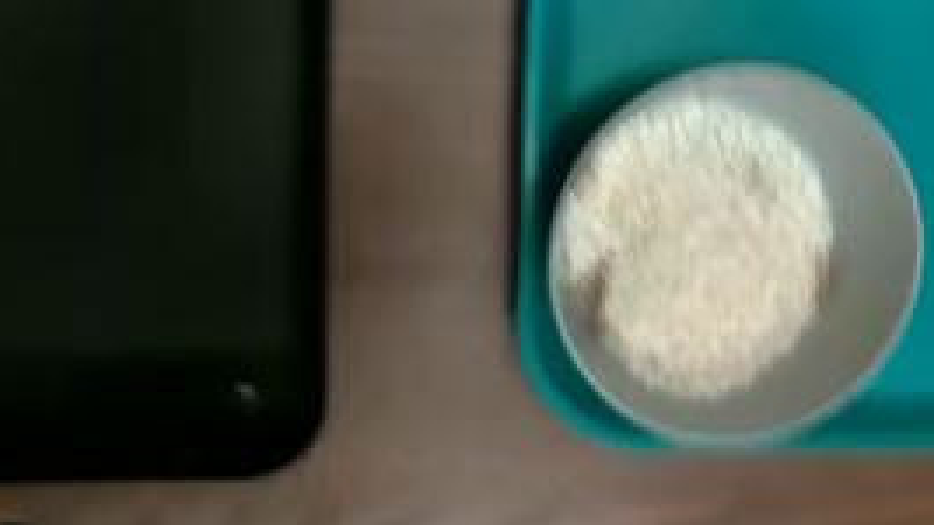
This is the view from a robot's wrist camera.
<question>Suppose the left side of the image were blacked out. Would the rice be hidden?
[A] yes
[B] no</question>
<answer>B</answer>
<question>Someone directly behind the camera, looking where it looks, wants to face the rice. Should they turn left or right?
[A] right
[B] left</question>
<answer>A</answer>
